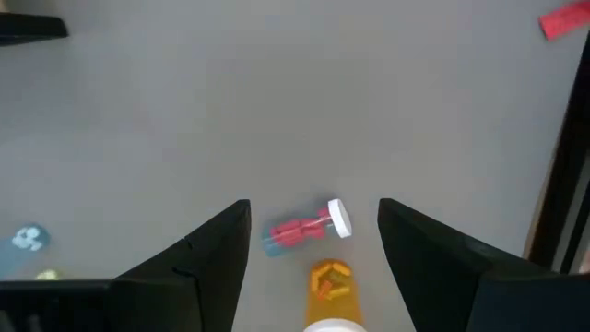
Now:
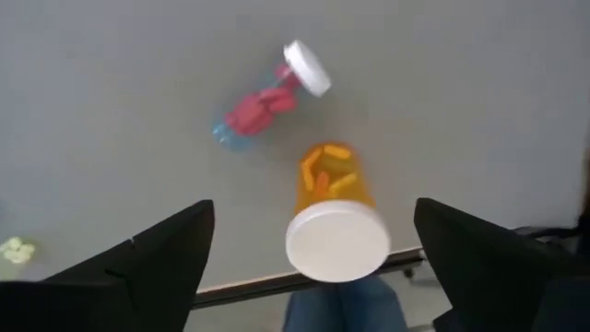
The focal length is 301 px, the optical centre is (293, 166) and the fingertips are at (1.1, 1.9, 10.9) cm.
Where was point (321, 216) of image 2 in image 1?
[327, 330]
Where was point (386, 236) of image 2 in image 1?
out of view
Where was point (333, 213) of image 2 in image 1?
[334, 330]
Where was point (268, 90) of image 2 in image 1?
[308, 223]
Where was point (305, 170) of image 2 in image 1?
[315, 277]
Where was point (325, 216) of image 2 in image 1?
[329, 330]
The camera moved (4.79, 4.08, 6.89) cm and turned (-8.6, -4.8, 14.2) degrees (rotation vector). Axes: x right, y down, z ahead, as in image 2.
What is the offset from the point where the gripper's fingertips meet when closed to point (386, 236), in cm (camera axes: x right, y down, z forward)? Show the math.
Same point in image 1: out of view, so can't triangulate
Depth by eye ≈ 12.5 cm
Right of the camera = (x − centre x) × depth ÷ focal length = (386 − 293) × 12.5 ÷ 301 = 3.9 cm
Down from the camera = (y − centre y) × depth ÷ focal length = (236 − 166) × 12.5 ÷ 301 = 2.9 cm
From the fingertips = (right, down, depth) − fingertips = (3.9, 2.9, 12.5) − (1.1, 1.9, 10.9) = (2.8, 1.0, 1.6) cm
If I closed now, would that point be between the fingertips? maybe
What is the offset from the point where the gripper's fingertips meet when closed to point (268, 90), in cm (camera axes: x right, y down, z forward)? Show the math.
Same point in image 1: (308, 223)
Lens distortion: small
With the camera's turn undone = (308, 223) rotated by (8.6, 4.8, -14.2) degrees = (341, 169)
Disparity in y = 169 − 90 = 79 px
Pixels from centre = 169 − 166 = 3 px
Depth = (focal length × move down − pixels from centre × move ahead) ÷ disparity = (301 × 4.08 − 3 × 6.89) ÷ 79 = (1228.08 − 20.67) ÷ 79 = 1207.41 ÷ 79 = 15.3 cm
Right of the camera = (x − centre x) × depth ÷ focal length = (268 − 293) × 15.3 ÷ 301 = -1.3 cm
Down from the camera = (y − centre y) × depth ÷ focal length = (90 − 166) × 15.3 ÷ 301 = -3.9 cm
From the fingertips = (right, down, depth) − fingertips = (-1.3, -3.9, 15.3) − (1.1, 1.9, 10.9) = (-2.4, -5.8, 4.4) cm
If I closed now, would that point be between the fingertips? no
